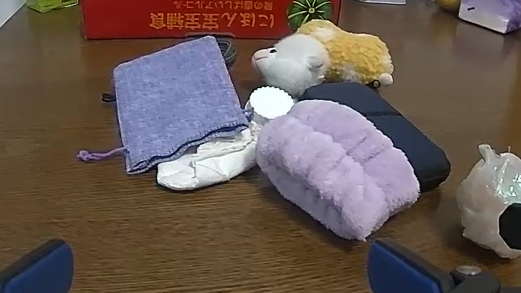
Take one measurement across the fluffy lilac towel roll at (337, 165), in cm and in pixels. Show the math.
Physical size ≈ 6.5 cm
Edges: (298, 206), (376, 127)
Size in the image = √((376 - 298)² + (206 - 127)²) = 111 px
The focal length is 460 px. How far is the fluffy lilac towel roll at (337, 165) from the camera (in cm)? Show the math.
Depth = focal length × physical size / size in the image = 460 × 6.5 / 111 = 26.9 cm
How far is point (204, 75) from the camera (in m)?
0.376
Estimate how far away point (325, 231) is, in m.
0.264
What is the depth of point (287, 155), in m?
0.262
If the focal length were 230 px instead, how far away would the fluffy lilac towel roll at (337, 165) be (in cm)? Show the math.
Depth = focal length × physical size / size in the image = 230 × 6.5 / 111 = 13.5 cm
